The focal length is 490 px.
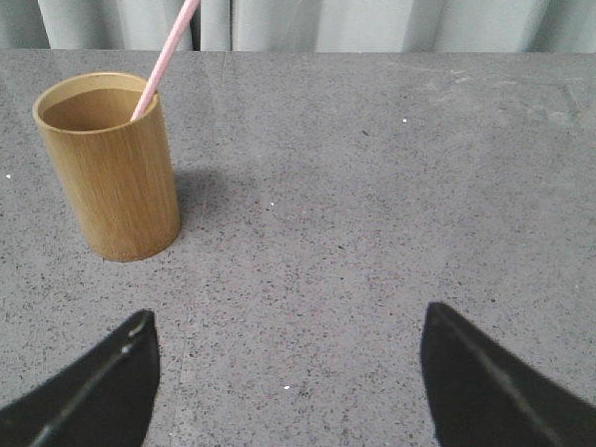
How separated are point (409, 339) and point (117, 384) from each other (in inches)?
11.97

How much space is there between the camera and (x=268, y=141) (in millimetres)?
529

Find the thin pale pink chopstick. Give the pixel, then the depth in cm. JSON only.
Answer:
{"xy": [165, 53], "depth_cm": 32.5}

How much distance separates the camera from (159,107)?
0.343 meters

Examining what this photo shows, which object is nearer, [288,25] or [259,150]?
[259,150]

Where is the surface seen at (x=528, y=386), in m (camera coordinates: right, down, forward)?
(0.036, 0.026, 0.080)

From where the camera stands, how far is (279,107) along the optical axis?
57.6 cm

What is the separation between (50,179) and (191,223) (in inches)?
6.02

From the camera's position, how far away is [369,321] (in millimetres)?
374

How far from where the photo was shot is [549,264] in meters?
0.419

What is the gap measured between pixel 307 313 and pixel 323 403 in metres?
0.070

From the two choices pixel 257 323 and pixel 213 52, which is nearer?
pixel 257 323

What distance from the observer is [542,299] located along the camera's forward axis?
0.393 m

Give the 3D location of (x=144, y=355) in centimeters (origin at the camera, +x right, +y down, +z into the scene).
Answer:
(-3.1, 2.6, 9.9)

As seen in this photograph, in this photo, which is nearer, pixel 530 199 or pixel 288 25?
pixel 530 199

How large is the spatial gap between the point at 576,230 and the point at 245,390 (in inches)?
12.77

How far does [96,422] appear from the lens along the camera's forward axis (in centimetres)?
7.9

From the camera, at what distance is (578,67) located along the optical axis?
2.189 ft
